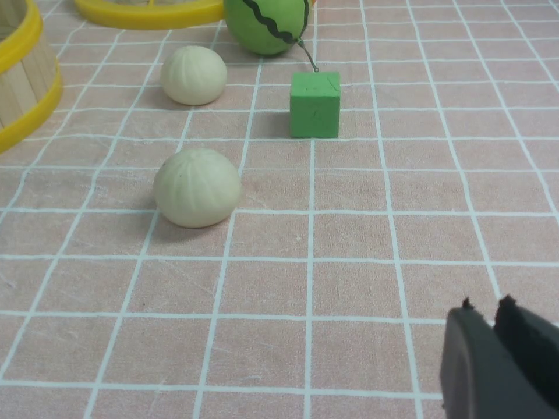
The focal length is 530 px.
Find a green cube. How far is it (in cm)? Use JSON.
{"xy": [316, 86], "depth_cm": 38.6}
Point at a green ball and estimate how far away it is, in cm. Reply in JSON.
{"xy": [267, 22], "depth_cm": 45.0}
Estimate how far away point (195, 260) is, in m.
0.311
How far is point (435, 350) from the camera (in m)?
0.259
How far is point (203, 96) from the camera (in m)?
0.436
